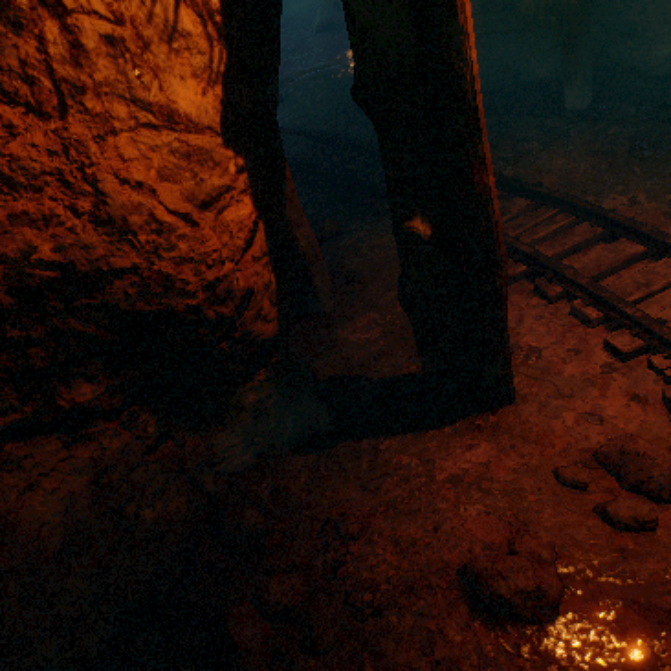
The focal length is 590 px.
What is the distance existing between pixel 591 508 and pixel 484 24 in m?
6.42

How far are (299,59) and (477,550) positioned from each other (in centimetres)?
1215

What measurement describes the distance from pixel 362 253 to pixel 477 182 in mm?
2706

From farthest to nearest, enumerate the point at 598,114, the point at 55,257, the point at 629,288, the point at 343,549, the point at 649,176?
the point at 598,114, the point at 649,176, the point at 629,288, the point at 343,549, the point at 55,257

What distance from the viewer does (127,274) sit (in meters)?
2.52

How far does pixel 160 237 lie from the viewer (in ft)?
8.31

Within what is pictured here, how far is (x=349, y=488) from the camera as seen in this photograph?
383 cm

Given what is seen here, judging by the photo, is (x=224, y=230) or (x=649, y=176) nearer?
(x=224, y=230)

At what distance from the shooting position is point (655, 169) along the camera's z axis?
19.3 ft

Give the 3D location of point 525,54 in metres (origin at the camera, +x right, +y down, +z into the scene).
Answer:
(2.36, -3.59, 7.99)

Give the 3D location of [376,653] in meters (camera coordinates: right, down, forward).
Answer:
(0.18, 1.54, 2.83)

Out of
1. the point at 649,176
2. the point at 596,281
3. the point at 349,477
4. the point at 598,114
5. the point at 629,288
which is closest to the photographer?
the point at 349,477

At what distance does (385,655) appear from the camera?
9.18 feet

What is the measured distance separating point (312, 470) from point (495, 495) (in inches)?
48.1

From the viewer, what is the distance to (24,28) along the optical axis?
194 cm

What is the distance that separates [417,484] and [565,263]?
8.19ft

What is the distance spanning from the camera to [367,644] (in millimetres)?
2874

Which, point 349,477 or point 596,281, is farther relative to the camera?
point 596,281

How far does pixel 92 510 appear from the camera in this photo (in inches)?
120

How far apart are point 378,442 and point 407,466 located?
327 millimetres

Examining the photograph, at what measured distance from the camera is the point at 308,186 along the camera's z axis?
759 centimetres

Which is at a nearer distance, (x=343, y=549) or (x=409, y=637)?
(x=409, y=637)

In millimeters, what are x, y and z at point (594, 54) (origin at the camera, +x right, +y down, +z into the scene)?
(3105, -3431, 7735)
